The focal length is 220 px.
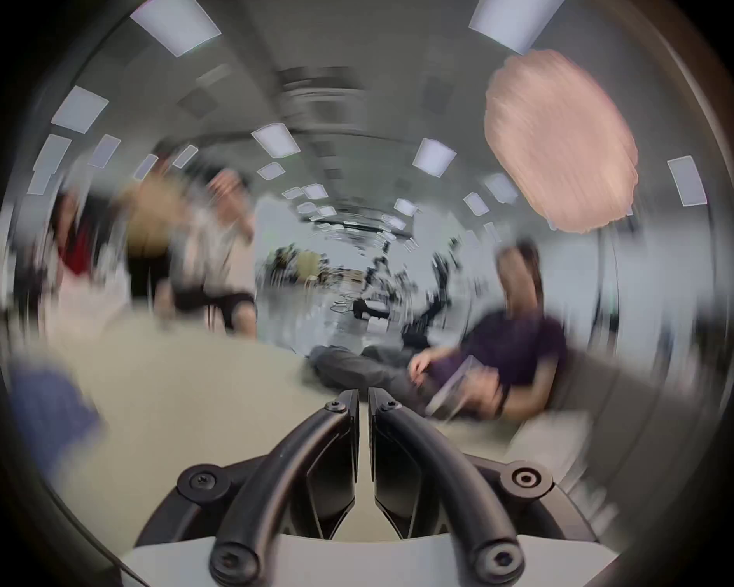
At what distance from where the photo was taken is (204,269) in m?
1.21

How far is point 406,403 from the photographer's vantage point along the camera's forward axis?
2.014 ft

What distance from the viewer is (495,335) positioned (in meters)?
0.75

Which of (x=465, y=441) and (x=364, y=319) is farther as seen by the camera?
(x=364, y=319)

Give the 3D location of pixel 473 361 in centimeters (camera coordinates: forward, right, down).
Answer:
(73.9, 39.7, 25.1)

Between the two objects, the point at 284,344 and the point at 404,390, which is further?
the point at 284,344

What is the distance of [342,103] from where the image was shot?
2.42 meters

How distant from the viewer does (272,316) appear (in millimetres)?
2975

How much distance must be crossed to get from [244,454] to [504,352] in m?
0.80

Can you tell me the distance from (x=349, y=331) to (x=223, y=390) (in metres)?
2.84

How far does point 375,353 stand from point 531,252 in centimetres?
82.8

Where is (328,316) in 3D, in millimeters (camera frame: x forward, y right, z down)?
(3833, -673, 410)

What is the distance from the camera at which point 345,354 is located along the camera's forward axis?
27.41 inches

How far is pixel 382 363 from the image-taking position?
3.230 ft

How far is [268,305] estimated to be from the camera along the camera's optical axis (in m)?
3.54

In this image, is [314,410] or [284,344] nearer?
[314,410]

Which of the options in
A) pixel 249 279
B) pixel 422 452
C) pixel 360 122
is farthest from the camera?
pixel 360 122

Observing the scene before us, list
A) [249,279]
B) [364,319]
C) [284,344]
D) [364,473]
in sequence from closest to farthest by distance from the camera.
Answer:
[364,473] < [249,279] < [284,344] < [364,319]

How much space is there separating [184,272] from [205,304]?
264 millimetres

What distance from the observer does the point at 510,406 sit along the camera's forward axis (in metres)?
0.54

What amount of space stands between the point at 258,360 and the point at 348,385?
1.166 feet

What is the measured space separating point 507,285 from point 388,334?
293.4 centimetres

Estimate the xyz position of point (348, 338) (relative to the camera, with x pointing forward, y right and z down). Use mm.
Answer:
(2945, -250, 611)
